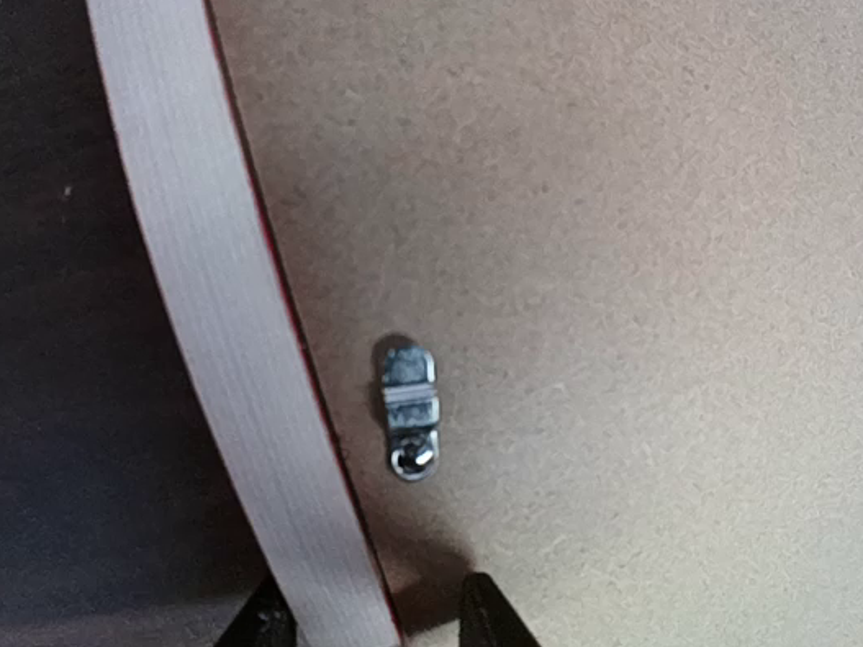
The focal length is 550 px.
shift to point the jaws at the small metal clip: 5 mm to the right; 37 mm up.
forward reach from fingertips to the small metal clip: 9 mm.
